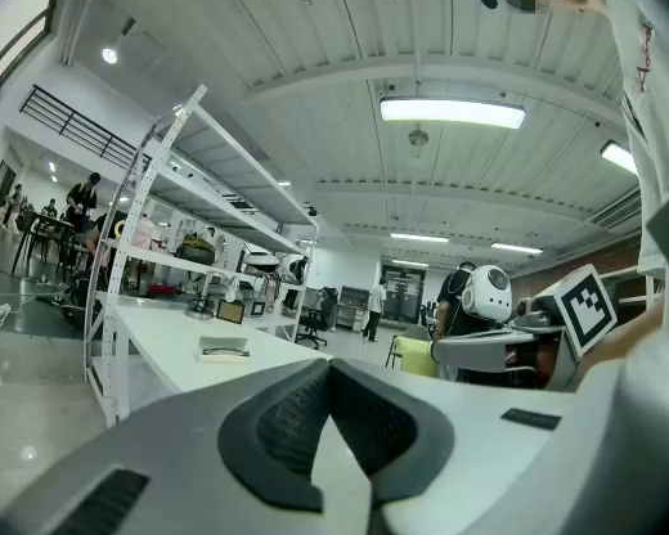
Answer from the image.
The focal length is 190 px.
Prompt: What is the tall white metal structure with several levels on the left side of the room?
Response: A shelving rack

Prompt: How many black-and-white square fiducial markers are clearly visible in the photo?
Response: One

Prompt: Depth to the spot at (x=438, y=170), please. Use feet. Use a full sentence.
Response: The spot at (x=438, y=170) lies at roughly 8 ft from the camera.

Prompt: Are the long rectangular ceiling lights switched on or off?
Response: Switched on

